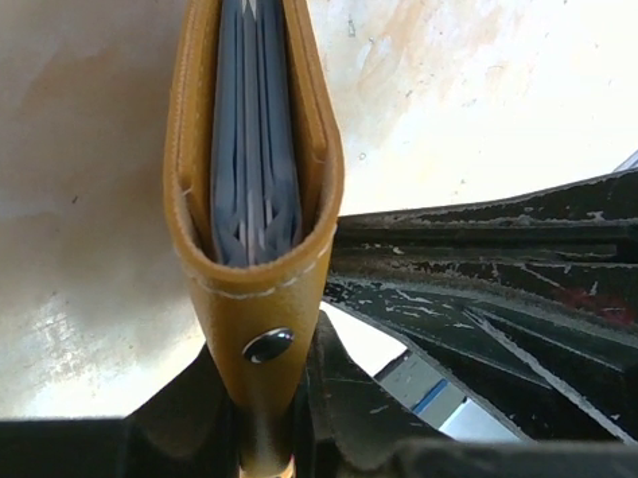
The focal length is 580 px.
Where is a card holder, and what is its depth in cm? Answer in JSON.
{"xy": [253, 183], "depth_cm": 7.6}
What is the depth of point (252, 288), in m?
0.062
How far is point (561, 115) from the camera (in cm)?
34.8
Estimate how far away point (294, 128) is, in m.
0.083
